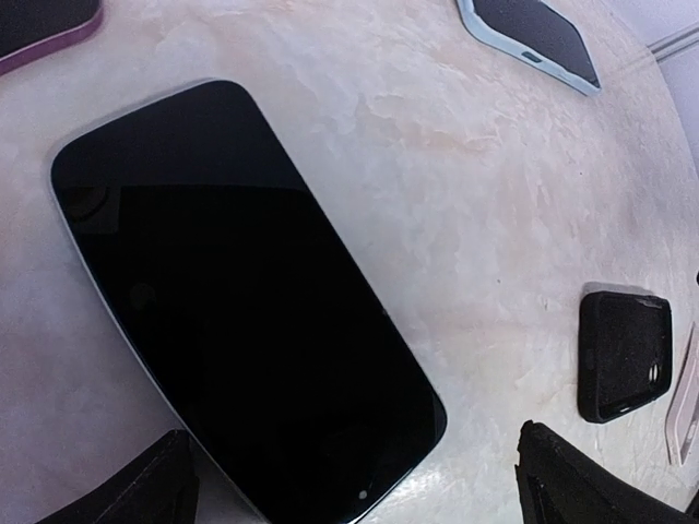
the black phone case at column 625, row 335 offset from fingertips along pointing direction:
99 millimeters
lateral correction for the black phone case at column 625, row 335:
right
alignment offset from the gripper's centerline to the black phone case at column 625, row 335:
right: 178 millimeters; down: 45 millimeters
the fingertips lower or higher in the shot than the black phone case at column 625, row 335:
lower
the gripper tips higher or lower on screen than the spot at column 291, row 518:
higher
